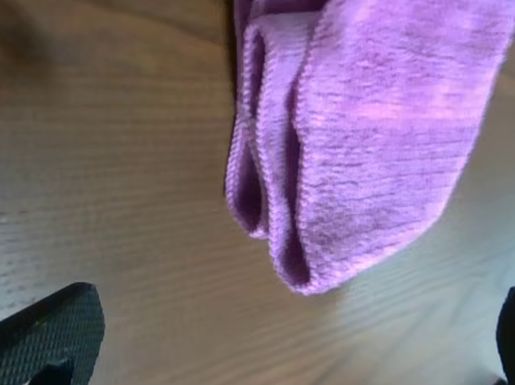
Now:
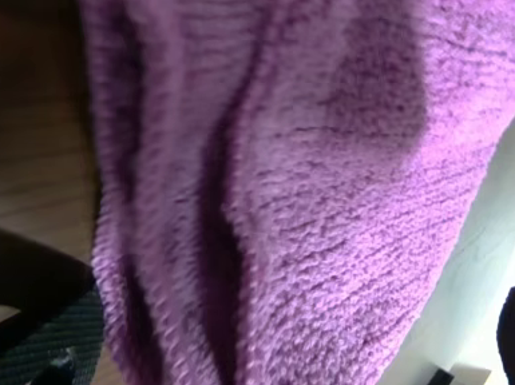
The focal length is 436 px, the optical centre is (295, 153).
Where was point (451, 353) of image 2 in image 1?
hidden
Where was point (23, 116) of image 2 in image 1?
[215, 86]
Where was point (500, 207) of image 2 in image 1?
out of view
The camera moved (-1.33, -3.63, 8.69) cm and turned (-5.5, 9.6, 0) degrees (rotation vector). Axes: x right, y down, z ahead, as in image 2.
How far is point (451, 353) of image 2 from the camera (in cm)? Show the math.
In image 1: hidden, so can't triangulate
Estimated depth ≈ 62.0 cm
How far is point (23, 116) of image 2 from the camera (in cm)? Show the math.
In image 1: (215, 86)
Lens distortion: small
Corrected for the turn = (215, 86) rotated by (5.5, -9.6, 0) degrees = (134, 38)
Disparity in x = 134 − 23 = 111 px
Pixels from centre = 134 − 295 = -161 px
Depth = (focal length × move right − pixels from centre × move ahead) / disparity = (436 × (-1.33) − (-161) × 8.69) / 111 = (-579.88 − (-1399.09)) / 111 = 819.21 / 111 = 7.4 cm
